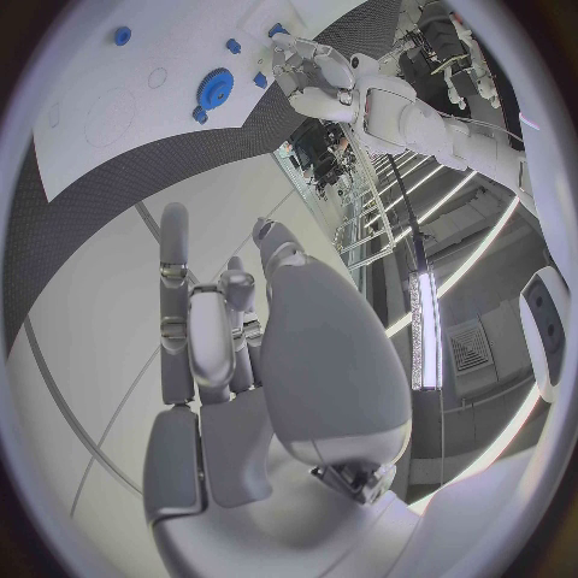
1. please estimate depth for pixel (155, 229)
~96 cm
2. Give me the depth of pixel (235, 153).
~44 cm
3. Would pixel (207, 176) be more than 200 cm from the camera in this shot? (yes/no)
No
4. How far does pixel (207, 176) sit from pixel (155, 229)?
~53 cm
